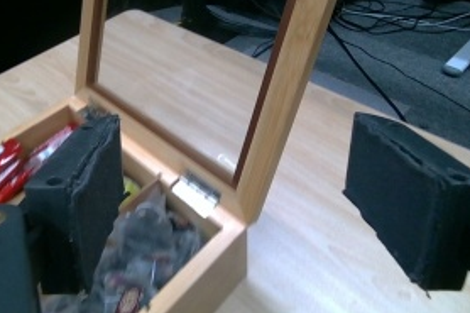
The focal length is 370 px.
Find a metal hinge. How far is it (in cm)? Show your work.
Pixel: (195, 192)
Opposite edges: (177, 179), (214, 207)
Span in the image = √((214 − 177)² + (207 − 179)²) = 46 px
Physical span ≈ 3.6 cm
Depth = focal length × physical span / span in the image = 370 × 3.6 / 46 = 29.0 cm
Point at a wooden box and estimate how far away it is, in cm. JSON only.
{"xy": [136, 56], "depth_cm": 37.2}
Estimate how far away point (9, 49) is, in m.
1.28
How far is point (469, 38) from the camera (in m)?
1.62
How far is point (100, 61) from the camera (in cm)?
35.5
